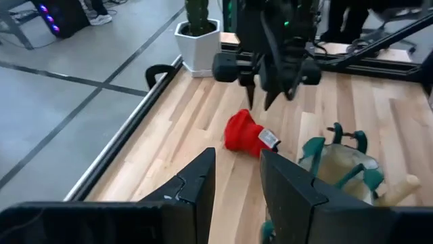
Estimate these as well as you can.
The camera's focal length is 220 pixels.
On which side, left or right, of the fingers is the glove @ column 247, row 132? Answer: Going by the photo, right.
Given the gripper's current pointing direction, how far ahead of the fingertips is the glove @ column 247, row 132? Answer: Roughly 34.6 centimetres.
